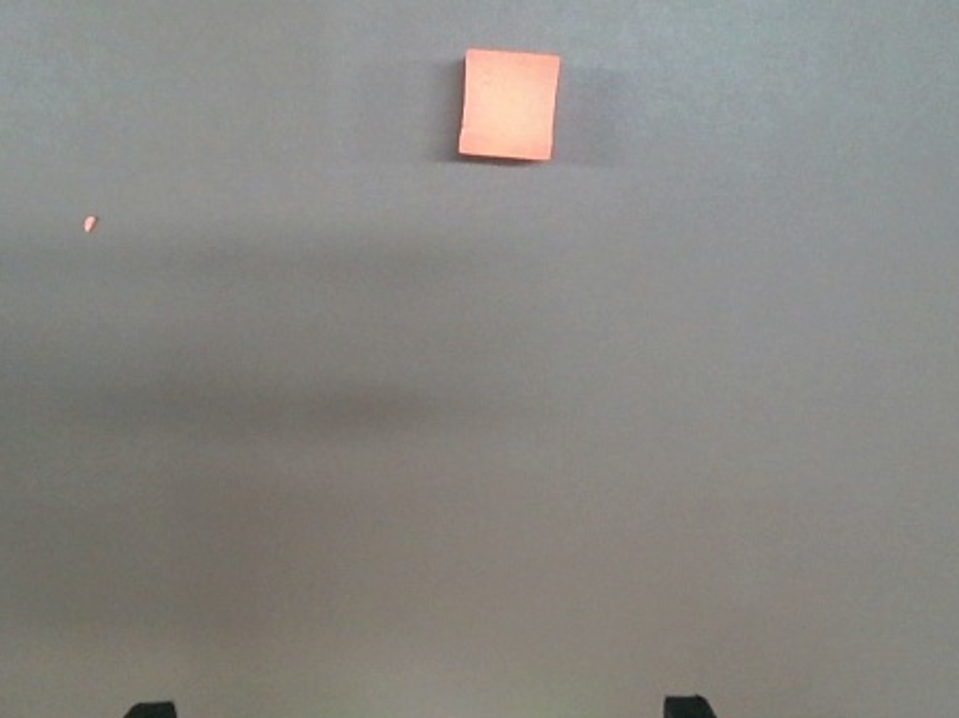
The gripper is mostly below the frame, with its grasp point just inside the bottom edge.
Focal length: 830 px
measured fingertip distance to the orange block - 446 mm.
